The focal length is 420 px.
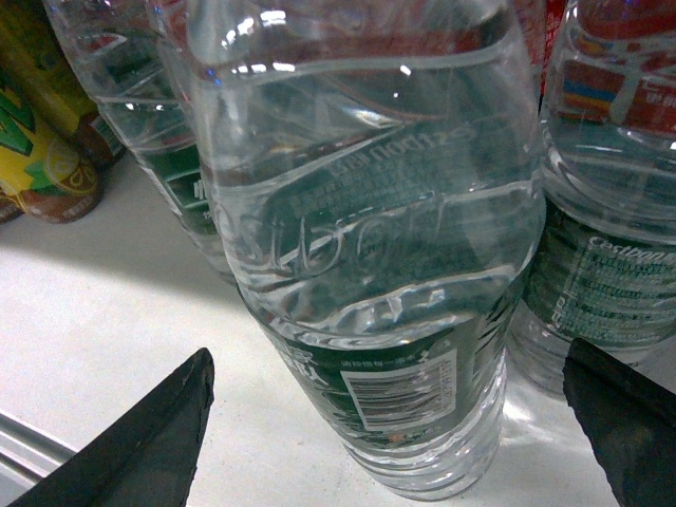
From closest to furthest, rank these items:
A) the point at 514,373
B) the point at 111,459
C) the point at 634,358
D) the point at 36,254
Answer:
1. the point at 111,459
2. the point at 634,358
3. the point at 514,373
4. the point at 36,254

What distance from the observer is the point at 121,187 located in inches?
15.08

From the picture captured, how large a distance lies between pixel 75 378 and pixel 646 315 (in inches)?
11.78

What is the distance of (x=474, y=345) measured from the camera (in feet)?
0.274

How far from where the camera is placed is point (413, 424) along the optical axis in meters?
0.097

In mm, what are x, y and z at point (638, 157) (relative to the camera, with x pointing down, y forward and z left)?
(-24, 97, -67)

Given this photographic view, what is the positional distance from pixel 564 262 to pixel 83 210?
14.82 inches

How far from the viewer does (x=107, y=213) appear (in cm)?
36.3

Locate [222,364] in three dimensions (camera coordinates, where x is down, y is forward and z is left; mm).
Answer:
(60, 246, 72)

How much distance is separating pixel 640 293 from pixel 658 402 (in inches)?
2.12

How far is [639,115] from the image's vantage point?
0.301 ft

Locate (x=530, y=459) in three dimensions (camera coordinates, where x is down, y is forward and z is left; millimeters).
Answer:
(86, 182, -80)

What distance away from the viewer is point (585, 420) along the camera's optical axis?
94mm

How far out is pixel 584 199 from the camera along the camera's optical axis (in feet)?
0.360

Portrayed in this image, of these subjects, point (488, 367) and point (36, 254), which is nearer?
point (488, 367)

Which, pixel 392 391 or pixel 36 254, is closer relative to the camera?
pixel 392 391

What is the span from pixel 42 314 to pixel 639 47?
1.196 ft

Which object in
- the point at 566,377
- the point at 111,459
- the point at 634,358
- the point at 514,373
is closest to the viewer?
the point at 111,459

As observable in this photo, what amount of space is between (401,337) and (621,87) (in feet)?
0.243

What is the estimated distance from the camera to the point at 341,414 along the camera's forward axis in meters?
0.094

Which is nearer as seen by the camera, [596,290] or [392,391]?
[392,391]

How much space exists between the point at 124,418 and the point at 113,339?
23.3cm

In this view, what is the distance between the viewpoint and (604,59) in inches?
3.56
